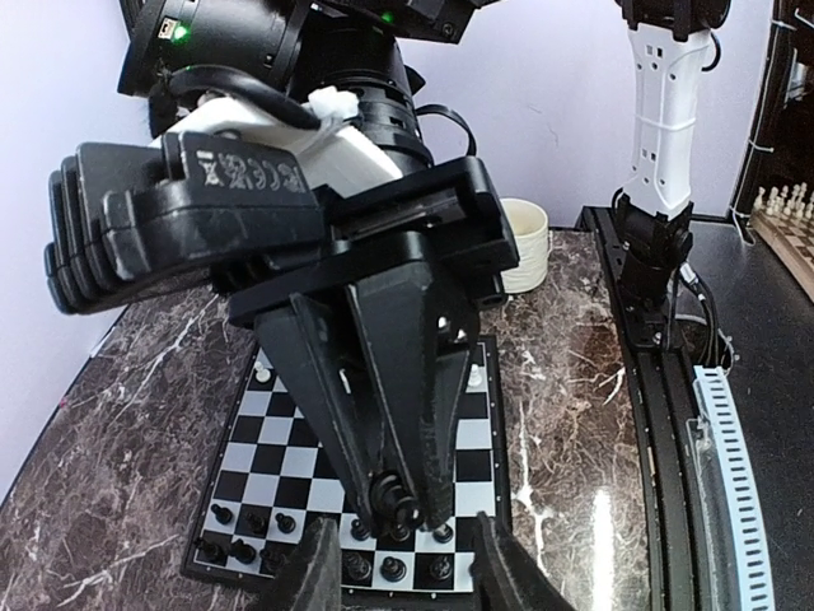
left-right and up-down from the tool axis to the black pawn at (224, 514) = 16 cm to the left, 22 cm down
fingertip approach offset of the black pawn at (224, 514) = 17 cm
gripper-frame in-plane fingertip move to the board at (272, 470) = 12 cm to the left, 20 cm down
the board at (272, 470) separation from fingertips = 32 cm
